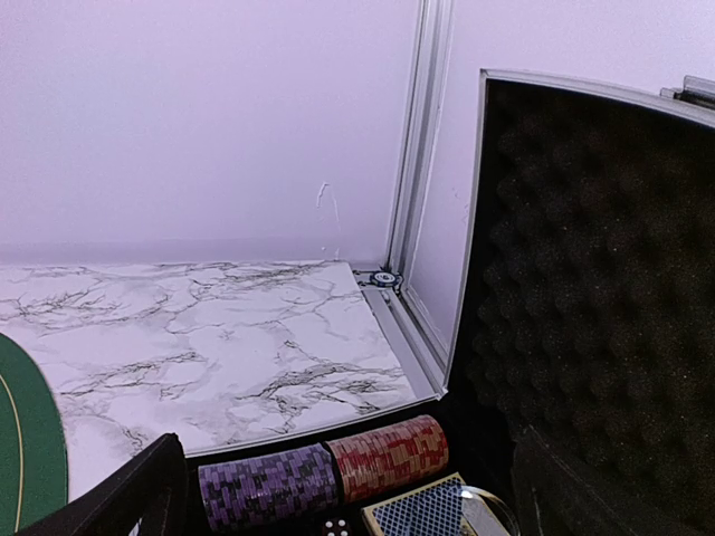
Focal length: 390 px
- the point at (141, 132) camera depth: 38.7 centimeters.
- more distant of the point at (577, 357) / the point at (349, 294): The point at (349, 294).
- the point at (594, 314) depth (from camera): 14.2 centimeters.
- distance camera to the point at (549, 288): 16.7 centimeters.
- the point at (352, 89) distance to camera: 42.7 centimeters.
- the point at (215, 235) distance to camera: 46.8 centimeters.
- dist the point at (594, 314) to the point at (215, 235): 43.1 centimeters.
